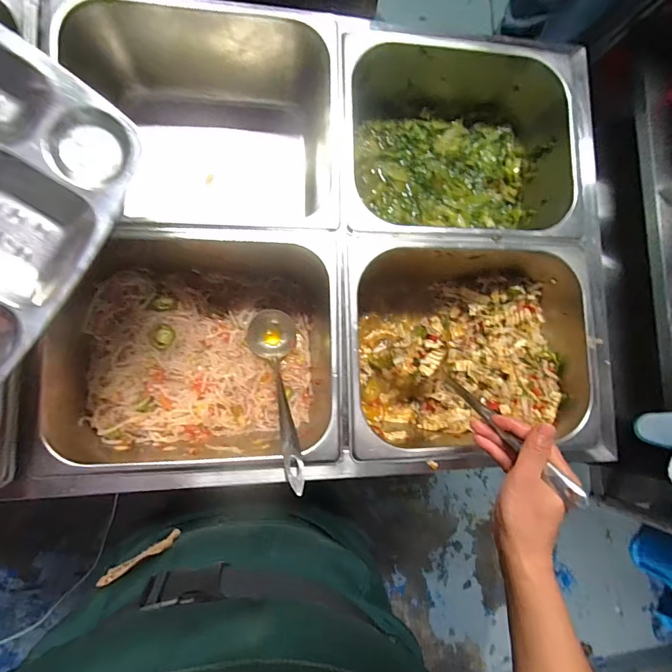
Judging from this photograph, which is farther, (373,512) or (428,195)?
(373,512)

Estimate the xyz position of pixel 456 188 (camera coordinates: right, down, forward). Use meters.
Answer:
(0.185, -0.227, 0.626)

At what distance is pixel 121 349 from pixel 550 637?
1.747 feet

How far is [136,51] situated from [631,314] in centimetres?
155.7

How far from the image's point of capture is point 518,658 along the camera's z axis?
0.345 meters

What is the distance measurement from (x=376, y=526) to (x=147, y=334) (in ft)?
3.517

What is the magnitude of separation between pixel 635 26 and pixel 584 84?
1.118 m

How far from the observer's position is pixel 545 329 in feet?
1.935

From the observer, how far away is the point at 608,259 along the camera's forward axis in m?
1.462

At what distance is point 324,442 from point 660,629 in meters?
1.832

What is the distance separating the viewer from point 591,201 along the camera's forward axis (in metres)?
0.538

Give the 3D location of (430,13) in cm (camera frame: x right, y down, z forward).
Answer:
(38.2, -129.4, 163.1)

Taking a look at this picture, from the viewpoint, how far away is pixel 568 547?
4.869ft

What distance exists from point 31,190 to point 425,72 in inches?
19.72

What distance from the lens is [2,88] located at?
33.4 cm

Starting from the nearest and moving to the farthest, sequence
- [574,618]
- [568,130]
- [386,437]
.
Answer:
[386,437]
[568,130]
[574,618]

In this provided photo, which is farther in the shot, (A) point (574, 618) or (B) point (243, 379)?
(A) point (574, 618)

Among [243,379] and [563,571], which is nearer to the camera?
[243,379]

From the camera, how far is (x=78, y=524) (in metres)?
1.251

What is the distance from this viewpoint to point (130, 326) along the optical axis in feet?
1.720

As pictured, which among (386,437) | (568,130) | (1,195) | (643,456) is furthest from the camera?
(643,456)

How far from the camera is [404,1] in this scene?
1626 millimetres

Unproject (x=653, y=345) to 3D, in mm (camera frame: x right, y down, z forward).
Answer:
(993, 31, 1269)
